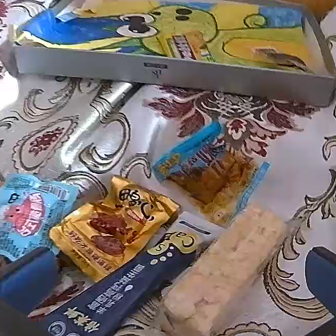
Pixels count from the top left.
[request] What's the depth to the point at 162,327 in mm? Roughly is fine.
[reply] The camera is 226 millimeters from the point at 162,327.
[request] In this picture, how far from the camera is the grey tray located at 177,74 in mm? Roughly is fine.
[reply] Around 381 millimeters.
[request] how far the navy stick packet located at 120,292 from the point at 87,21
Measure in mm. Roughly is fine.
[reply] Roughly 413 millimeters.
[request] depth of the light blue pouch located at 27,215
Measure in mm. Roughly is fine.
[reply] Estimated at 286 millimeters.
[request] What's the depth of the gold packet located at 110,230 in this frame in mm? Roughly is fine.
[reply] Close to 298 millimeters.
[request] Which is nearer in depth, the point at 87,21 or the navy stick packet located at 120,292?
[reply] The navy stick packet located at 120,292 is in front.
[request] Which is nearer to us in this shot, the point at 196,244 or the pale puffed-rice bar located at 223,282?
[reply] Looks like the pale puffed-rice bar located at 223,282.
